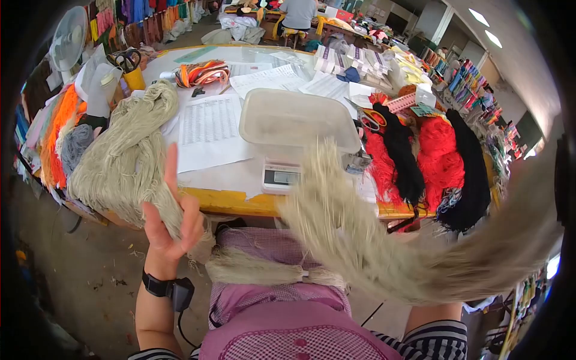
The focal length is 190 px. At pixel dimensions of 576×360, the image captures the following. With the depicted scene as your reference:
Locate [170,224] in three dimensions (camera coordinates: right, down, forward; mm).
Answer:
(-164, 62, 214)

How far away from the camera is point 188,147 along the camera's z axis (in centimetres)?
44.9

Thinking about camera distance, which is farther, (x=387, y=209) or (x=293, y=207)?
(x=387, y=209)

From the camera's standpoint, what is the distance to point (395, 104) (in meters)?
0.659

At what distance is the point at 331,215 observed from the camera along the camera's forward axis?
28.2cm

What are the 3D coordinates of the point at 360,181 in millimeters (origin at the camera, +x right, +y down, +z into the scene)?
(200, 2, 489)

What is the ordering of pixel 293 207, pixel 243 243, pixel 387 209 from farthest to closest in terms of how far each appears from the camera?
1. pixel 243 243
2. pixel 387 209
3. pixel 293 207

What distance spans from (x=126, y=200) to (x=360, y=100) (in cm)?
88.4

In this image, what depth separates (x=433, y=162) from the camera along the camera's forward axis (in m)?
0.467

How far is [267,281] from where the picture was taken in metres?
0.440

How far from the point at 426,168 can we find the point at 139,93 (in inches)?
42.83

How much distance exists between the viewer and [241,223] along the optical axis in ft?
2.209

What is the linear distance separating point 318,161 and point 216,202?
0.237 metres

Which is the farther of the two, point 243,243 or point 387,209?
point 243,243

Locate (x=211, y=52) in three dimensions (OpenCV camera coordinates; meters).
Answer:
(-0.412, -0.683, 0.754)

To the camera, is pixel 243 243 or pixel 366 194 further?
pixel 243 243

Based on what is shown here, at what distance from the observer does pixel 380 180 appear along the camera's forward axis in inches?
19.66

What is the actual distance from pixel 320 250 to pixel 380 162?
0.399 metres

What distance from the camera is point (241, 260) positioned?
477mm

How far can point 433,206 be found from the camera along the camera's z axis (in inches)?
18.95

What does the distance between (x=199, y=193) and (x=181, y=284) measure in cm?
20.9

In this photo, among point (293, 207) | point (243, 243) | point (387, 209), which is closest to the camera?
point (293, 207)

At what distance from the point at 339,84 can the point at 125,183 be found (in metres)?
0.891
